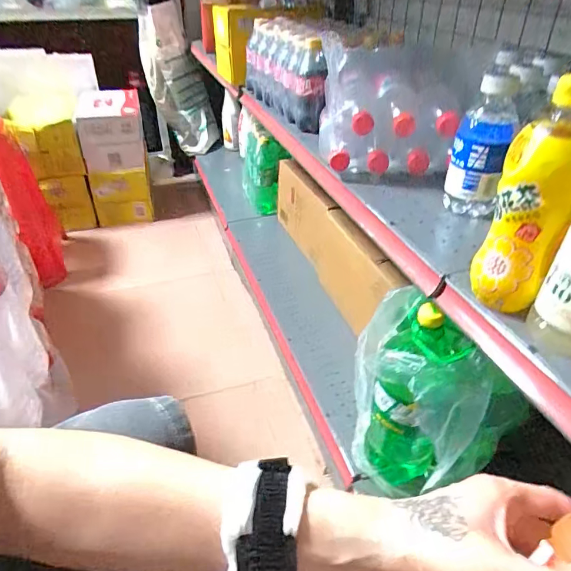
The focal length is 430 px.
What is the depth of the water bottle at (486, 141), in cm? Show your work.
Edge pixels: (505, 68), (458, 214)
Physical span ≈ 19.7 cm
Apparent span = √((505 − 458)² + (214 − 68)²) = 153 px
Depth = focal length × physical span ÷ apparent span = 430 × 19.7 ÷ 153 = 55.4 cm
